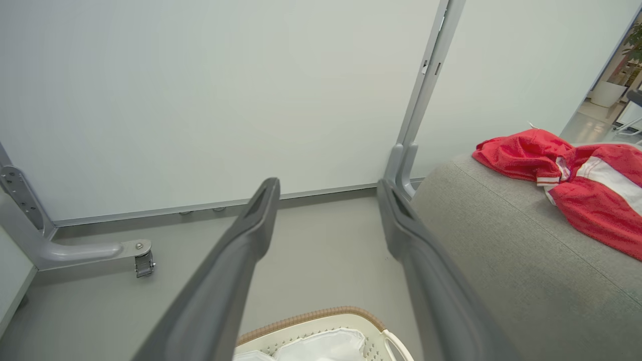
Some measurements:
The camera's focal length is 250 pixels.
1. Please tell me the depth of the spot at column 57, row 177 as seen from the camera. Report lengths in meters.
About 0.505 meters
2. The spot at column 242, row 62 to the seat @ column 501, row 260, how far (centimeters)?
About 64.0 centimeters
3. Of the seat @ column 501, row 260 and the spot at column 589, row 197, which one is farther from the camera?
The seat @ column 501, row 260
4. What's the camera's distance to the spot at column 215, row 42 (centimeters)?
About 48.6 centimeters
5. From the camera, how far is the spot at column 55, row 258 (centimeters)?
About 46.2 centimeters
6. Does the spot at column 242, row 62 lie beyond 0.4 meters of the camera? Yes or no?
Yes
